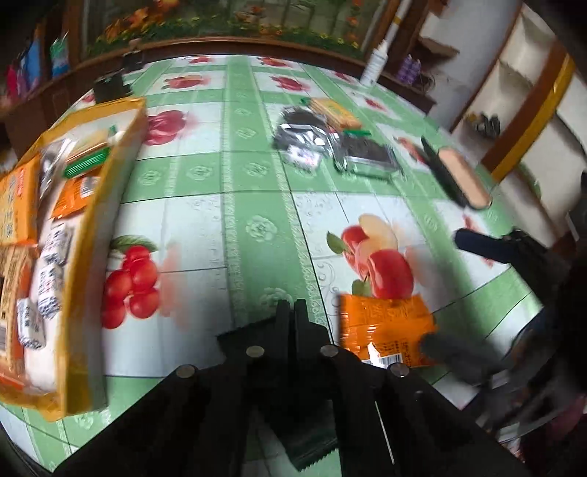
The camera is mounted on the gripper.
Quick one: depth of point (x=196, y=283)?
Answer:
136 millimetres
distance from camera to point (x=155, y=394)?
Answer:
51 millimetres
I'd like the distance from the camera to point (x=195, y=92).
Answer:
278 millimetres
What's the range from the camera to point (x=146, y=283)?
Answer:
126 millimetres
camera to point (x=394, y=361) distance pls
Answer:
127 millimetres
